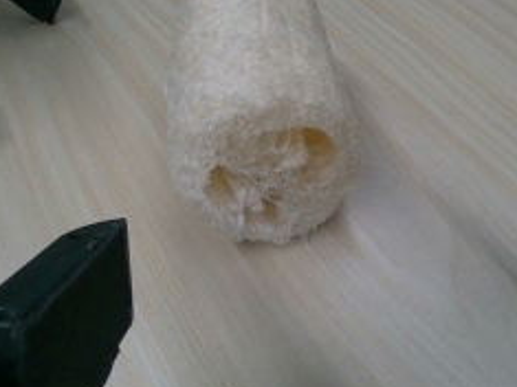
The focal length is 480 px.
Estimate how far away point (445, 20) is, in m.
0.24
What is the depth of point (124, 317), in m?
0.09
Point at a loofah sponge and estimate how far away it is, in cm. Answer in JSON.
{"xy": [262, 137], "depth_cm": 14.4}
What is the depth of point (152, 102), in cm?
22.5
